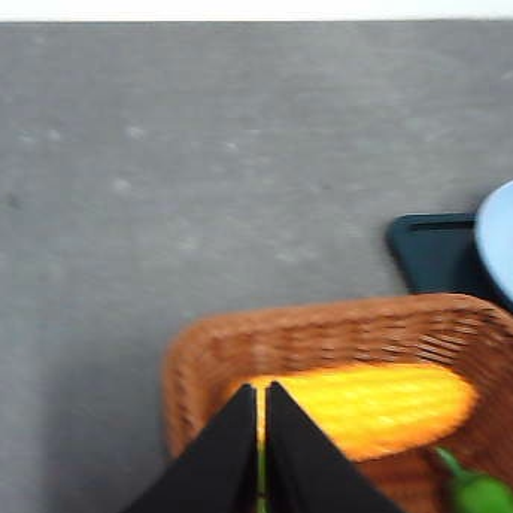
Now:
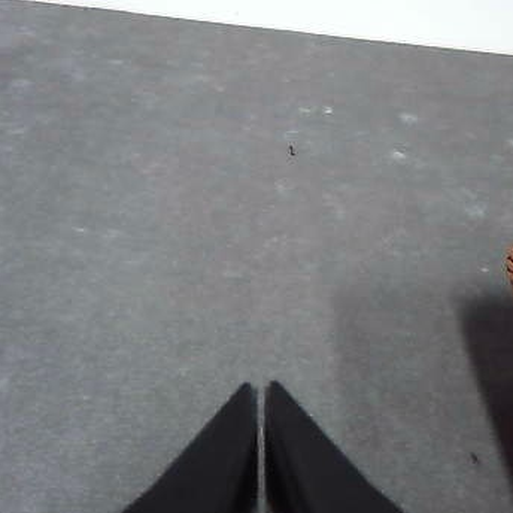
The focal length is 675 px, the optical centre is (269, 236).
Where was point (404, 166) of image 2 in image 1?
[127, 198]
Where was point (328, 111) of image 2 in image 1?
[54, 136]
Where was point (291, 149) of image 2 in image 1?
[12, 200]
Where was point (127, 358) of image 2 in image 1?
out of view
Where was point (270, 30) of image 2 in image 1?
out of view
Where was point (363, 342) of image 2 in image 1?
[68, 429]
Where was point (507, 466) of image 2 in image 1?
out of view
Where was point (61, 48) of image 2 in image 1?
out of view
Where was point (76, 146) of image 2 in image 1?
out of view
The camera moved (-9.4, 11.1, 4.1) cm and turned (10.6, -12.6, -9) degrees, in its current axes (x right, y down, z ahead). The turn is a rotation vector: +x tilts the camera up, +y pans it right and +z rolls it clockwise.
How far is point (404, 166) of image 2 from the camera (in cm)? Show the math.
In image 1: (127, 198)
Lens distortion: small
Without the rotation = (127, 198) rotated by (-10.6, 12.6, 9) degrees = (275, 313)
Shift in y = 313 - 166 = 147 px
Pixels from centre = 313 - 236 = 77 px
Depth = (focal length × move down - pixels from centre × move ahead) / shift = (675 × 11.1 - 77 × 4.1) / 147 = (7492.5 - 315.7) / 147 = 7176.8 / 147 = 48.8 cm
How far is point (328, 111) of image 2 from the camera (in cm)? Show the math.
In image 1: (54, 136)
Lens distortion: small
Without the rotation = (54, 136) rotated by (-10.6, 12.6, 9) degrees = (218, 244)
Shift in y = 244 - 111 = 133 px
Pixels from centre = 244 - 236 = 8 px
Depth = (focal length × move down - pixels from centre × move ahead) / shift = (675 × 11.1 - 8 × 4.1) / 133 = (7492.5 - 32.8) / 133 = 7459.7 / 133 = 56.1 cm
